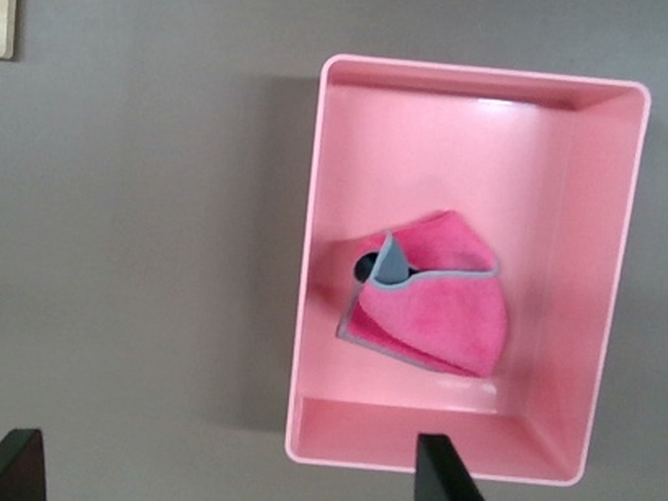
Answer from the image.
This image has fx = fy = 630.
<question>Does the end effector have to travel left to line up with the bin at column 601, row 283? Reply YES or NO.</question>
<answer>NO</answer>
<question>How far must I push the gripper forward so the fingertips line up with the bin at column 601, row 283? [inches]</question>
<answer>Around 13 in</answer>
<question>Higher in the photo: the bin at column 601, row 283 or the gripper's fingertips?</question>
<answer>The bin at column 601, row 283</answer>
